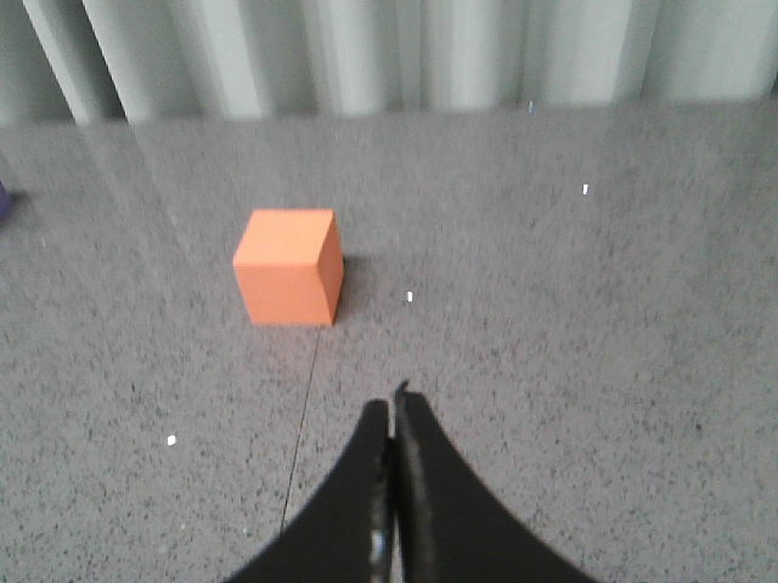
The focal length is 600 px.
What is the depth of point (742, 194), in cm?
51.8
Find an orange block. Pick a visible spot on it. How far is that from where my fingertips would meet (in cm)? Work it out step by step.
Where the fingertips would meet: pixel (400, 441), depth ≈ 11.7 cm
Orange block: pixel (287, 261), depth ≈ 39.9 cm
Forward = object depth - fingertip depth = 39.9 - 11.7 = 28.2 cm
Right of the fingertips ≈ -6.8 cm
Down from the fingertips ≈ -4.2 cm
Straight-line distance = √(forward² + right² + down²) = √(28.2² + (-6.8)² + (-4.2)²) = 29.3 cm
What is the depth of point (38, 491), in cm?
35.3
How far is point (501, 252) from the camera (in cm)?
48.3
